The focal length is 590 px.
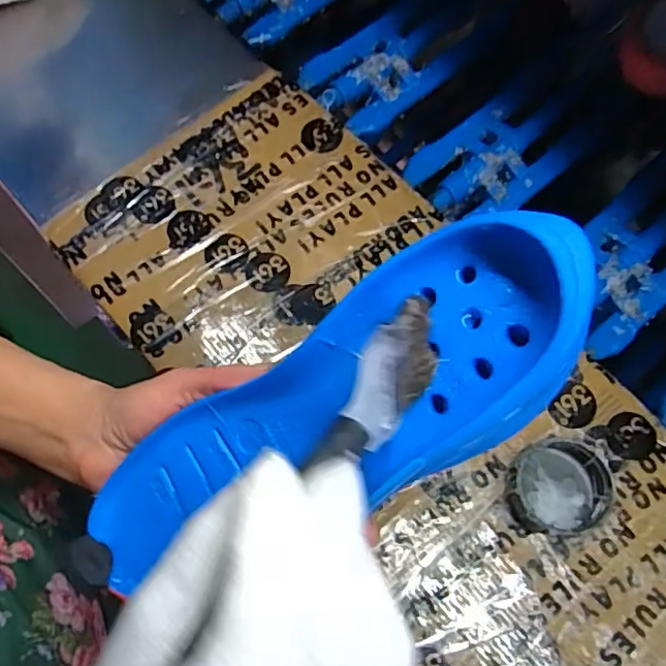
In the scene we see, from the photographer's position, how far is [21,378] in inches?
12.28

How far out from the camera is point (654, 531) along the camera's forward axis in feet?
1.289

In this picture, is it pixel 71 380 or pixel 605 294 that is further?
pixel 605 294

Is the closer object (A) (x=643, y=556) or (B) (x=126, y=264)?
(A) (x=643, y=556)

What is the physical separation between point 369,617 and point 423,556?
221 millimetres

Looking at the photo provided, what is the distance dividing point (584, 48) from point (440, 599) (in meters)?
0.478

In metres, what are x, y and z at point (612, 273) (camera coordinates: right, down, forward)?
(0.220, -0.043, 0.496)

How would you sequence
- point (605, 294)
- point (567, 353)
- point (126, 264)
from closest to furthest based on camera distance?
point (567, 353) → point (126, 264) → point (605, 294)

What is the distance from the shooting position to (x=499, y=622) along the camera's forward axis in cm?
36.2

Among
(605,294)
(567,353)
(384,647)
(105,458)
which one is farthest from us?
(605,294)

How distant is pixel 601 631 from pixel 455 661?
94mm

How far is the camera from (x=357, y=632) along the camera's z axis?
166mm

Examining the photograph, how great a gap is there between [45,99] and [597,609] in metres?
0.762

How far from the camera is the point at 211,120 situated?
1.651ft

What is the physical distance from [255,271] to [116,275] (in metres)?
0.106

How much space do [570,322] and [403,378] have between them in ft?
0.196

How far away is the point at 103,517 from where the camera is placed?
0.271 meters

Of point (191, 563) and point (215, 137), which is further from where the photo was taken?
point (215, 137)

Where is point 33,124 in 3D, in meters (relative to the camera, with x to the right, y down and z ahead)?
(-0.386, -0.261, 0.757)

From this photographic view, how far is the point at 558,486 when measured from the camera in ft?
1.302

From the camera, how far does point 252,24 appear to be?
59.0 cm

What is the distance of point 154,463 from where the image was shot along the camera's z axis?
0.902 feet

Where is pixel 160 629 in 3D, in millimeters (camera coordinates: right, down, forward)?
(-53, 90, 166)
